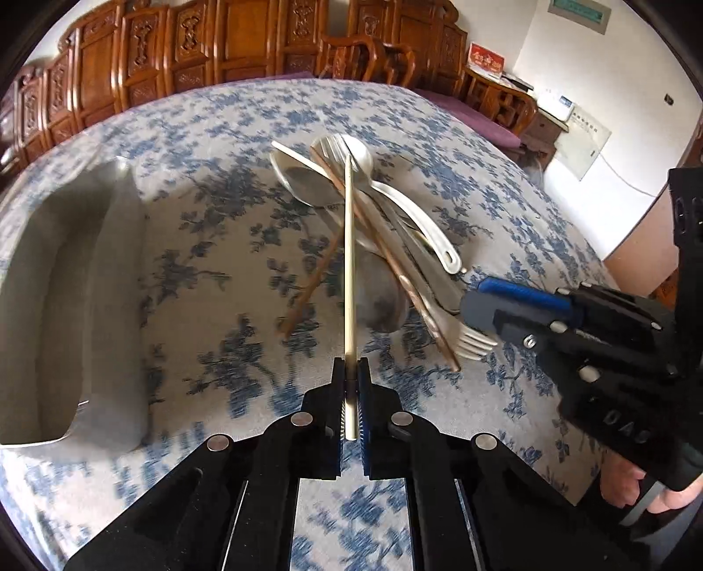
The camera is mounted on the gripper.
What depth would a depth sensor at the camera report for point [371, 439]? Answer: Looks like 7.3 cm.
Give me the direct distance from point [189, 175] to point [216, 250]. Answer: Roughly 11.6 cm.
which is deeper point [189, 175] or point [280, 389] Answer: I'd go with point [189, 175].
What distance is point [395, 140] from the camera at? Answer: Close to 30.6 cm.
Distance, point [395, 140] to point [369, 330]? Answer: Estimated: 27.6 cm.
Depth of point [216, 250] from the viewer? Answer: 16.5 cm, roughly.
